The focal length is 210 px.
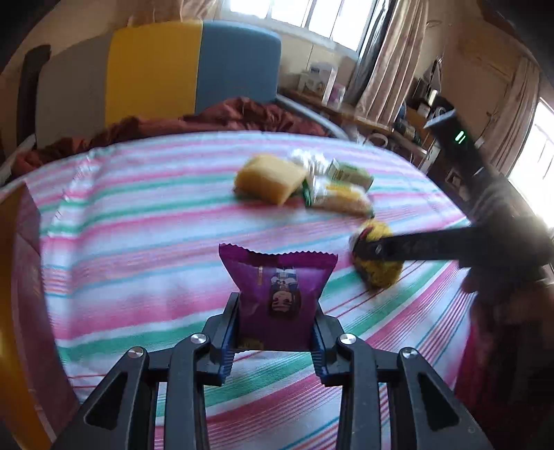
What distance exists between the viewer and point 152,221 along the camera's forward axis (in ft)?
0.608

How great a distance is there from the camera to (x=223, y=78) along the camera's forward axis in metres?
0.661

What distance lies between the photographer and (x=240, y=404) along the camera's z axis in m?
0.101

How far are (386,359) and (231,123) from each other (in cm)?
49.3

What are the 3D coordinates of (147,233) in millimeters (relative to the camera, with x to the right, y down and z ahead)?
(-116, -8, 174)

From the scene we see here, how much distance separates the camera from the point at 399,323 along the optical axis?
0.168m

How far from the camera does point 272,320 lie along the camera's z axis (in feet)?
0.290

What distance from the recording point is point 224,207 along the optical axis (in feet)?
0.728

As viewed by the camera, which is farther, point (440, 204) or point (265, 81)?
point (265, 81)

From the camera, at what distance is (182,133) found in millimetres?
339

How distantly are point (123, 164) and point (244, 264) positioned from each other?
0.917ft

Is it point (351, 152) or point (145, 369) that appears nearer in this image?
point (145, 369)

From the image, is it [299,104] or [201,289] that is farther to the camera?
[299,104]

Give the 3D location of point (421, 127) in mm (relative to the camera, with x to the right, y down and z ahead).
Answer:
(1437, -1102, 1463)

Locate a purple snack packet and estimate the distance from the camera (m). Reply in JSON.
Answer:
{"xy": [279, 291], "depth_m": 0.089}

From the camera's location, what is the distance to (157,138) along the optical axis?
12.03 inches

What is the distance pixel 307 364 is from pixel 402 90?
1.920 metres

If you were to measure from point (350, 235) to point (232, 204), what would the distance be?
0.142 meters
